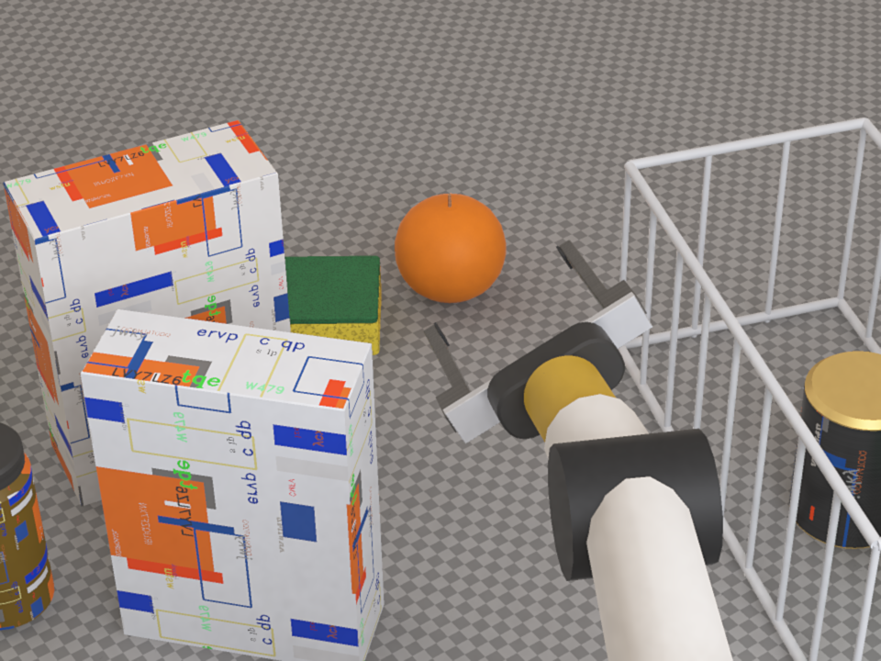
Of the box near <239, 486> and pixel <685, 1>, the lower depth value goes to the box near <239, 486>.
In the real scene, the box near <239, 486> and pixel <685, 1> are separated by 0.87 metres, point to point.
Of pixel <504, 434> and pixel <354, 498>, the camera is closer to pixel <354, 498>.
